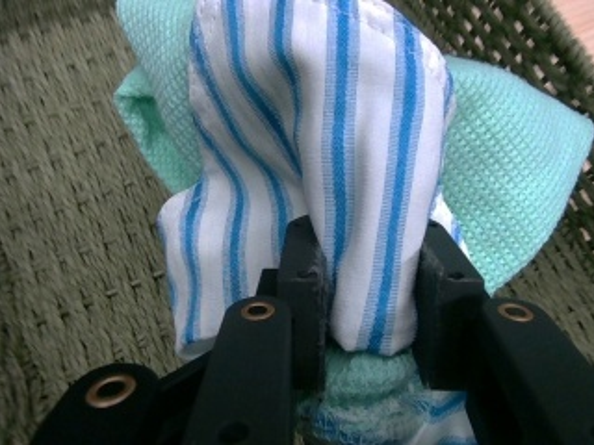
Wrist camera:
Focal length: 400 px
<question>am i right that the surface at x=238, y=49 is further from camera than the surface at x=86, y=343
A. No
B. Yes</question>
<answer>A</answer>
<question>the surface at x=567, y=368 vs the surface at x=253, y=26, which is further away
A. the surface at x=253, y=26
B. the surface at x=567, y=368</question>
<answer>A</answer>
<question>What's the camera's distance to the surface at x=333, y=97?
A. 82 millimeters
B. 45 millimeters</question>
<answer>A</answer>
